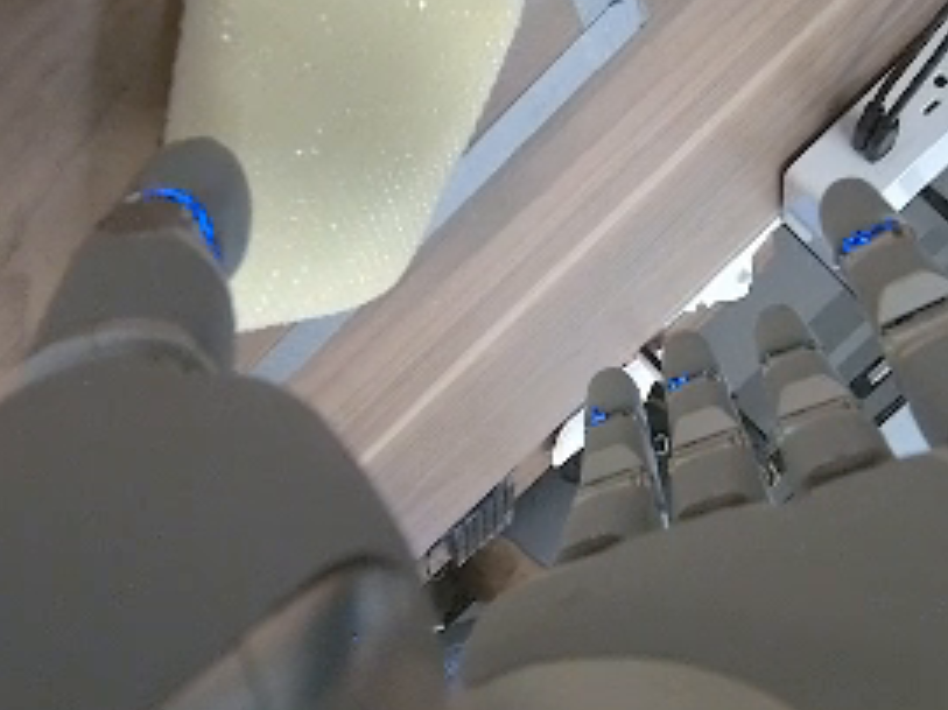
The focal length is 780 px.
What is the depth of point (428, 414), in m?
0.347
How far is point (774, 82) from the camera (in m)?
0.335
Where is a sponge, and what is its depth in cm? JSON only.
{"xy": [355, 5], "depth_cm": 14.9}
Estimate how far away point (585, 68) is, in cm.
23.7
